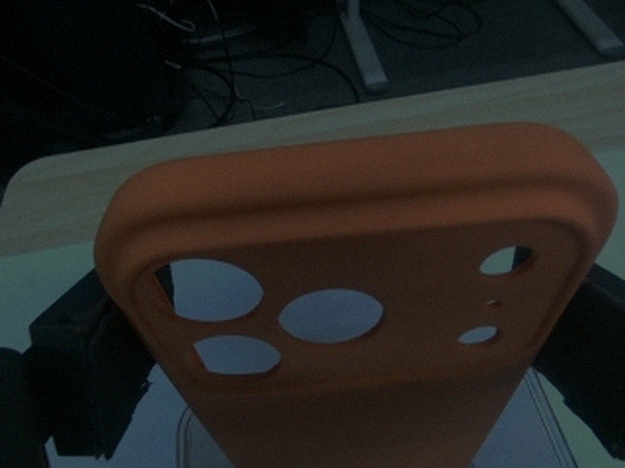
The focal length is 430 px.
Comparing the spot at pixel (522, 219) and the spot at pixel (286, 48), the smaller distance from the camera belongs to the spot at pixel (522, 219).
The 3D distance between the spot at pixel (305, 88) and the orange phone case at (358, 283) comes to 54.0 in.
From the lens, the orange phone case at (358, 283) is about 2.5 in away.
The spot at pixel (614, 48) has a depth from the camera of 52.4 in.
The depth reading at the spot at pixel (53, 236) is 10.5 in.
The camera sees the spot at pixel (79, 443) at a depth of 2.7 in.
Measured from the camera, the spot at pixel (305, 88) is 53.2 in away.
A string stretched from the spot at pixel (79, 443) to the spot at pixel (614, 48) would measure 67.4 in.
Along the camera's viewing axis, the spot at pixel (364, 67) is 52.7 in out.
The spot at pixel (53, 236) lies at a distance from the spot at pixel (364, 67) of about 48.8 in.
